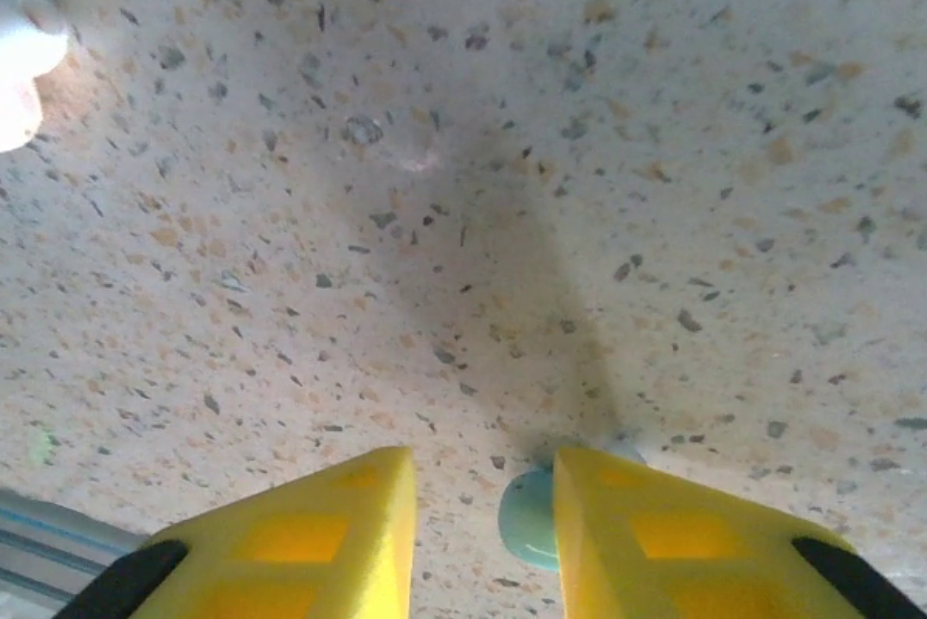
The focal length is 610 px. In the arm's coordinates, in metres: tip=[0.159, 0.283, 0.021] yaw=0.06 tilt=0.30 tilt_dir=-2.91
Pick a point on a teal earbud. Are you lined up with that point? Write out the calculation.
Teal earbud: at (526, 526)
Going straight down, the gripper lands at: (504, 422)
Error right in the image: about 0.006 m
Error up in the image: about -0.013 m
Image right, in the arm's axes = (cos(yaw), sin(yaw)) = (cos(0.06), sin(0.06)) = (0.998, 0.060)
Image up, in the arm's axes = (-sin(yaw), cos(yaw)) = (-0.060, 0.998)
Move = error right * image right + error up * image up = 0.006 * (0.998, 0.060) + (-0.013) * (-0.060, 0.998) = (0.007, -0.013) m
Goal = tip + move = (0.159, 0.283) + (0.007, -0.013) = (0.166, 0.270) m
Length of the move = sqrt(0.007^2 + (-0.013)^2) = 0.015 m
Lined up (within 0.02 m)? 0.015 < 0.02, so yes
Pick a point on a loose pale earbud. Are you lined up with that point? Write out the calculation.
Loose pale earbud: at (8, 69)
Going straight down, the gripper lands at: (504, 422)
Error right in the image: about -0.069 m
Error up in the image: about 0.058 m
Image right, in the arm's axes = (cos(yaw), sin(yaw)) = (cos(0.06), sin(0.06)) = (0.998, 0.060)
Image up, in the arm's axes = (-sin(yaw), cos(yaw)) = (-0.060, 0.998)
Move = error right * image right + error up * image up = -0.069 * (0.998, 0.060) + 0.058 * (-0.060, 0.998) = (-0.072, 0.054) m
Goal = tip + move = (0.159, 0.283) + (-0.072, 0.054) = (0.087, 0.337) m
Length of the move = sqrt((-0.072)^2 + 0.054^2) = 0.090 m
Lined up (within 0.02 m)? 0.090 >= 0.02, so no
